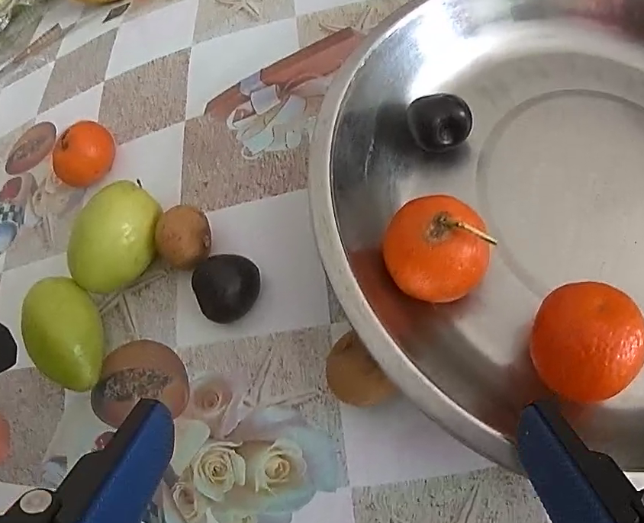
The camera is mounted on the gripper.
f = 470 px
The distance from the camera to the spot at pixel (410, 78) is 19 centimetres.
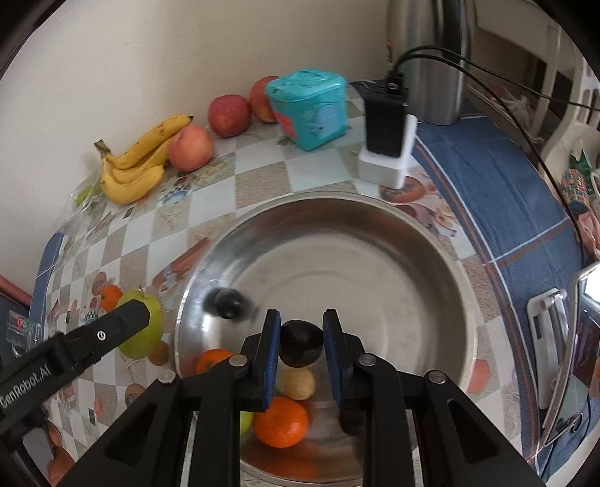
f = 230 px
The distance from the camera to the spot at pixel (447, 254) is 14 centimetres.
